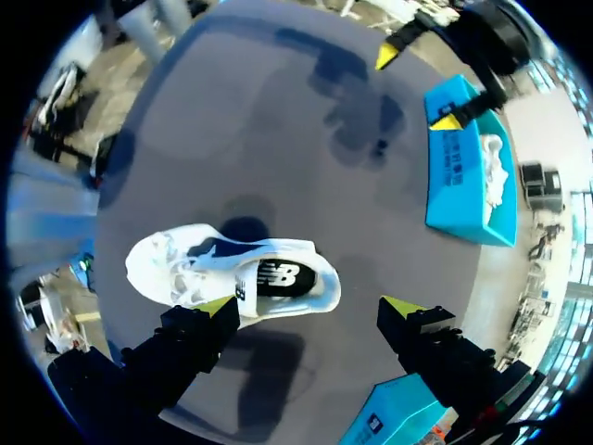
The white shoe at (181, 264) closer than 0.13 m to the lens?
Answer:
no
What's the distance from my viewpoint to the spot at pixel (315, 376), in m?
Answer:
0.305
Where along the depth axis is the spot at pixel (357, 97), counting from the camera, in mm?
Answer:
317
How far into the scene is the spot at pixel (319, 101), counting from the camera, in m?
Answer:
0.296
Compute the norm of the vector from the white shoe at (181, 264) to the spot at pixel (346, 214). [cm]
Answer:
24.7
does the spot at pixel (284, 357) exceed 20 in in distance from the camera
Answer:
no
